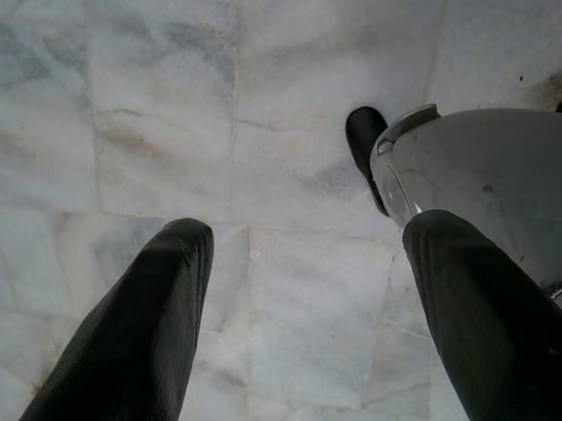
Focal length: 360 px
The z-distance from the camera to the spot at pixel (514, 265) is 72mm.
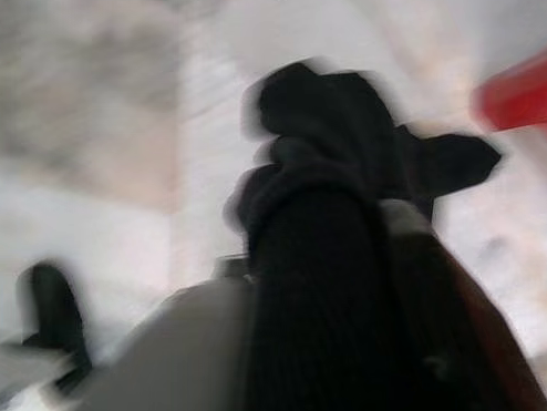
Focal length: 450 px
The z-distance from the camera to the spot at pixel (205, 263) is 637mm.
